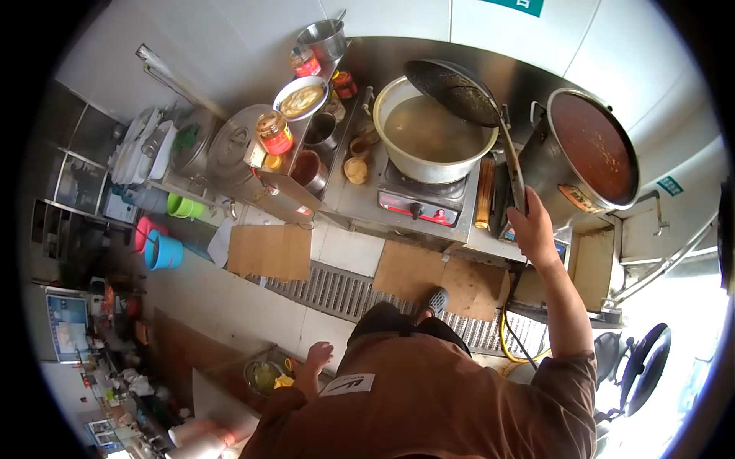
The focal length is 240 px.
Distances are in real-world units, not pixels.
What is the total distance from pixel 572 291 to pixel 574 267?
134.4 cm

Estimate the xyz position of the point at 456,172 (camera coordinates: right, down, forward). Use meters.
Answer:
(0.221, -0.172, 0.600)

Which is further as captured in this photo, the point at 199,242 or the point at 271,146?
the point at 199,242

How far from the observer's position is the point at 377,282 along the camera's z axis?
1387mm

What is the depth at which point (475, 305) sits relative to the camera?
1.240 m

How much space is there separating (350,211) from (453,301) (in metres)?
0.818

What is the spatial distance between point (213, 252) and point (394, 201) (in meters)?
1.660

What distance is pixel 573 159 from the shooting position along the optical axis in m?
0.384

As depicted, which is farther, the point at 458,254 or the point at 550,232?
the point at 458,254

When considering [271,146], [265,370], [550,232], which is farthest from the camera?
[265,370]

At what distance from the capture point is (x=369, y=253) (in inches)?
55.85

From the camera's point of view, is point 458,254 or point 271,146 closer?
point 271,146

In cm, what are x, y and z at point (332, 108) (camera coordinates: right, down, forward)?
(-15.3, -46.4, 76.5)

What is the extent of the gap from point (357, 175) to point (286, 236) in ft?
2.927

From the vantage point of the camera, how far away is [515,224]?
1.125ft

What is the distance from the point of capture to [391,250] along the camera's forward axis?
55.32 inches

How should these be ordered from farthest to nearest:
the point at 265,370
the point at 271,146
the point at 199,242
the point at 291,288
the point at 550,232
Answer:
the point at 199,242 > the point at 291,288 > the point at 265,370 > the point at 271,146 > the point at 550,232

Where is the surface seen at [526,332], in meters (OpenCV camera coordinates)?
(0.921, 0.588, 1.132)

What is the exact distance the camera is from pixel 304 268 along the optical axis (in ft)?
4.844

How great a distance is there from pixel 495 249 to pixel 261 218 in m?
1.508

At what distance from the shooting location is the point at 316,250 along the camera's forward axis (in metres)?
1.473

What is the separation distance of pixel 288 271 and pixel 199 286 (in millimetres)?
1047

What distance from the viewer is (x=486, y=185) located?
85.4cm
